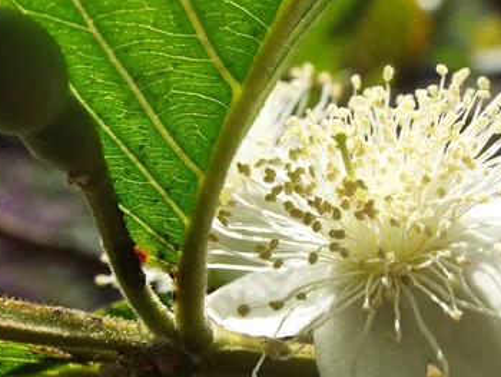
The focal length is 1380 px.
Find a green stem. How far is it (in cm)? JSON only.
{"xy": [103, 205], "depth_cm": 9.8}
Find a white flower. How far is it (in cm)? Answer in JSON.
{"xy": [411, 255], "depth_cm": 12.0}
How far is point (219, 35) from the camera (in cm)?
9.7
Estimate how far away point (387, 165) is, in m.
0.123
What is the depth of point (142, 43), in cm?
9.7
